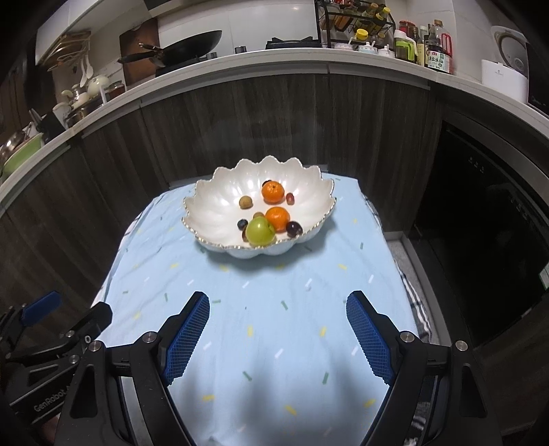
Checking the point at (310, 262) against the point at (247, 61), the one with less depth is the point at (310, 262).
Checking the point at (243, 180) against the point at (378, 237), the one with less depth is the point at (378, 237).
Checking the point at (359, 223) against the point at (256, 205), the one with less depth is the point at (359, 223).
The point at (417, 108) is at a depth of 48.6 cm.
